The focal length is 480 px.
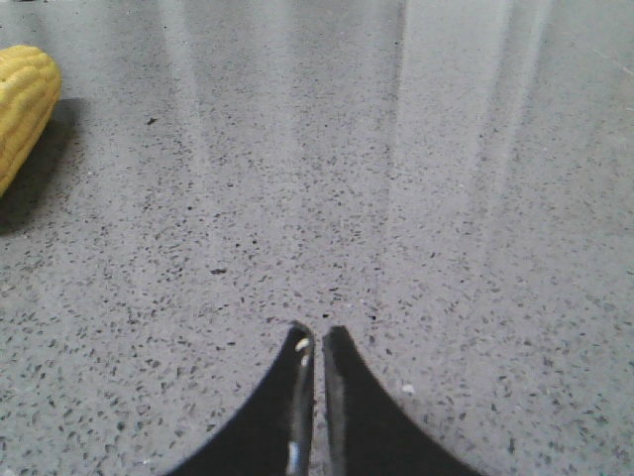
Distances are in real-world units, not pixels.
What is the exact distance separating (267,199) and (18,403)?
0.137m

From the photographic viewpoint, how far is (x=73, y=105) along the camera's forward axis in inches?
13.66

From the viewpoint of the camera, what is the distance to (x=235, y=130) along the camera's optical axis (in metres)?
0.316

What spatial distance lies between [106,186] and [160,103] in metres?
0.113

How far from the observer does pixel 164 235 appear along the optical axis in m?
0.227

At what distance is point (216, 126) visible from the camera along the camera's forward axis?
32.1cm

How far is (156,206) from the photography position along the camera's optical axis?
9.66 inches

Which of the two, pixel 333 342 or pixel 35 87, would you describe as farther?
pixel 35 87

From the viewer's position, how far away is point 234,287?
199 millimetres

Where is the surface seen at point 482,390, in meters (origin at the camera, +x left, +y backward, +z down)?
(-0.053, -0.160, 0.053)

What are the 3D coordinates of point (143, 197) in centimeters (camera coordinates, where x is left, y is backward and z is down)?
(9.2, -25.2, -1.5)

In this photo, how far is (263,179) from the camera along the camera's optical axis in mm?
267

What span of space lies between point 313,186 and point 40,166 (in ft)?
0.512

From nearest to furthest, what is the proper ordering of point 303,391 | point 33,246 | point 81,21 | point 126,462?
point 303,391, point 126,462, point 33,246, point 81,21

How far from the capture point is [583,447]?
0.145m

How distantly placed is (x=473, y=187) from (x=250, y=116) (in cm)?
15.9

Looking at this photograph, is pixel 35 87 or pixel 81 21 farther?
pixel 81 21

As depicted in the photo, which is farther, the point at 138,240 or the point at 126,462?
the point at 138,240

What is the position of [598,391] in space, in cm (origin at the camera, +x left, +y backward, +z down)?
(-9.1, -16.0, 5.4)

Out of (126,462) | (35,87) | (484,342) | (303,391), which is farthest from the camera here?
(35,87)

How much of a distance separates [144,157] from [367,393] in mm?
243

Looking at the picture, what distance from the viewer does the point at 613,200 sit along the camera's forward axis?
25.1 centimetres

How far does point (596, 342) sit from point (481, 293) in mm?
43
